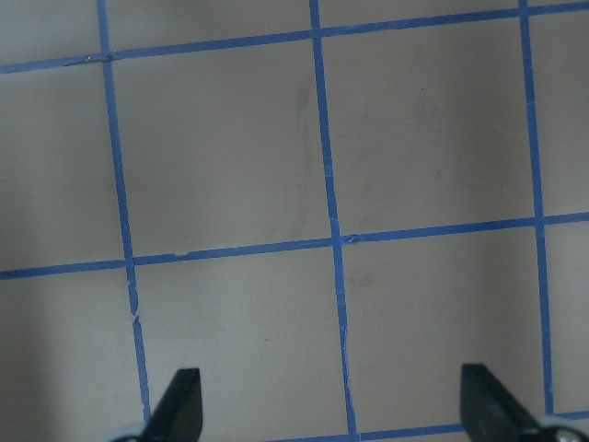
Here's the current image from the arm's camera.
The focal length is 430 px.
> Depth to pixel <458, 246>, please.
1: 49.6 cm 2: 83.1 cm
1
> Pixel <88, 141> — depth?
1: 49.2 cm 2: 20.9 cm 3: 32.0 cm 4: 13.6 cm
1
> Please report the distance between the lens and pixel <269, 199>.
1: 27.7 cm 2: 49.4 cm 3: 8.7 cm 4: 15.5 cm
2
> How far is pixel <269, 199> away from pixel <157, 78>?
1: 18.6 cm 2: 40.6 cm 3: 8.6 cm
1
